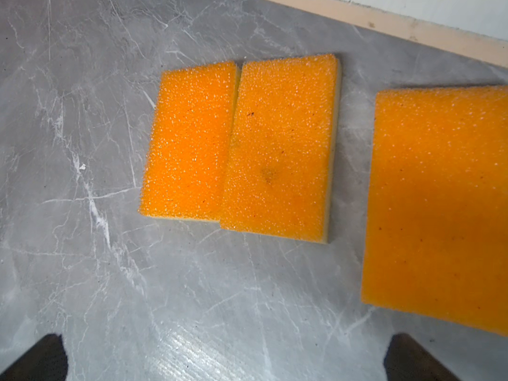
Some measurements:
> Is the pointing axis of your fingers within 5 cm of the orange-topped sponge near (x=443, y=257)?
no
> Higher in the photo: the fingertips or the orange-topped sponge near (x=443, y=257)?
the orange-topped sponge near (x=443, y=257)
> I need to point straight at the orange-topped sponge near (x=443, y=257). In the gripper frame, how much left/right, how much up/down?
10.8 cm right, 2.0 cm down
